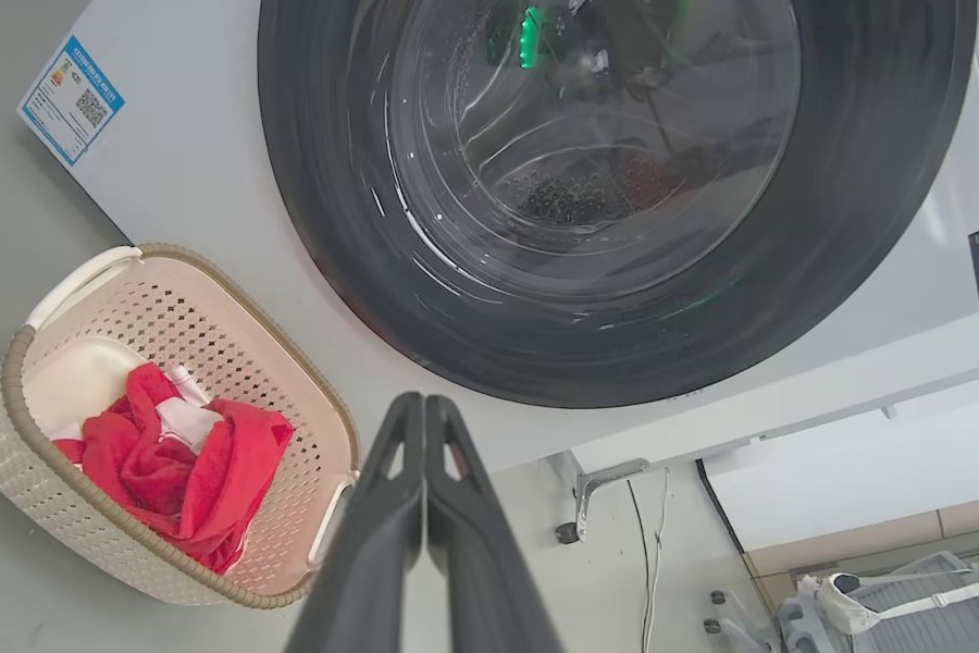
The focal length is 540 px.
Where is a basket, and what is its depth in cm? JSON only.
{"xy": [150, 300], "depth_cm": 46.2}
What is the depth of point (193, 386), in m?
0.505
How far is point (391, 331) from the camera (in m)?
0.461
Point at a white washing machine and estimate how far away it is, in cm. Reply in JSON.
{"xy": [667, 194], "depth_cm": 42.4}
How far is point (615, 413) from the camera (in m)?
0.504
